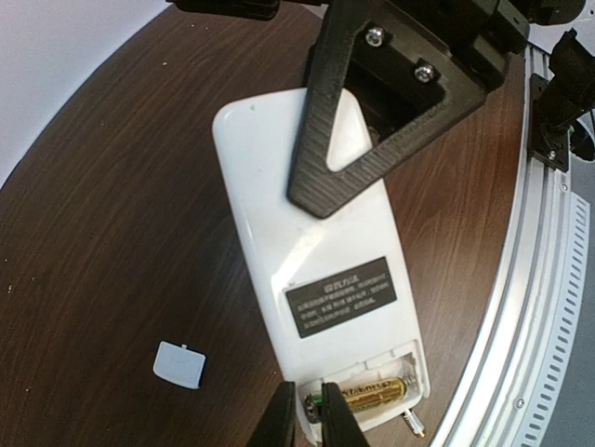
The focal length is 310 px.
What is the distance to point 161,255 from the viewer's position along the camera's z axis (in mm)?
305

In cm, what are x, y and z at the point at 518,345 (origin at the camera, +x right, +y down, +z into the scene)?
(21.8, 11.5, 25.5)

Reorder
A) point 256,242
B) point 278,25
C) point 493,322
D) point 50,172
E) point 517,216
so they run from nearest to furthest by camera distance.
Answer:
point 256,242 → point 493,322 → point 517,216 → point 50,172 → point 278,25

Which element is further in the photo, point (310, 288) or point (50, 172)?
point (50, 172)

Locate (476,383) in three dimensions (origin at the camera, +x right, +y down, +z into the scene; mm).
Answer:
(165, 144, 247)

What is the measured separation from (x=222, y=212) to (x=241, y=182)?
9.20 inches

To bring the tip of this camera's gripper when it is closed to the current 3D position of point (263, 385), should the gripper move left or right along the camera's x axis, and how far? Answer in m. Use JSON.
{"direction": "left", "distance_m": 0.039}

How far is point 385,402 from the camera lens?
0.358ft

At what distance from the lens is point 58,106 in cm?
42.3

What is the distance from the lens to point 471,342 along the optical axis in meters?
0.262

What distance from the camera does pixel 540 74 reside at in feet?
1.293

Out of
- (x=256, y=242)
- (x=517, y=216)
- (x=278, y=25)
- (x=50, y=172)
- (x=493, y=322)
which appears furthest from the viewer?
(x=278, y=25)

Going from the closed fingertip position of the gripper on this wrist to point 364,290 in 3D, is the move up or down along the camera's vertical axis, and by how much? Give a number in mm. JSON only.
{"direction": "up", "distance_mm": 34}

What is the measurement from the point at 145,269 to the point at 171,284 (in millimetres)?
37

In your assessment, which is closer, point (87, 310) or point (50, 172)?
point (87, 310)

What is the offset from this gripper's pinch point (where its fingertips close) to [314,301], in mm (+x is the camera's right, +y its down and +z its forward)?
(2, -31, 6)

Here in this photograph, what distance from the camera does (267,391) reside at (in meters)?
0.255

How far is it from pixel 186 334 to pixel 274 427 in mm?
240

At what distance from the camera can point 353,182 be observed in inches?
3.77

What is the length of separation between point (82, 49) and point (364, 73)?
616 mm

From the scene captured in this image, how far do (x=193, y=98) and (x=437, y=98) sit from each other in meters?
0.377

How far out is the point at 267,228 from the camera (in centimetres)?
9.7

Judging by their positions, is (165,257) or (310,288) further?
(165,257)

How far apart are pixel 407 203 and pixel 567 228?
223 mm

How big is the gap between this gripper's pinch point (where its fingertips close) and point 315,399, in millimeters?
5

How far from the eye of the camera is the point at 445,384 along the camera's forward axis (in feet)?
0.819

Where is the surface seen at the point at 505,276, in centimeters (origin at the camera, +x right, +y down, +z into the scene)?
(21.2, 4.6, 28.3)
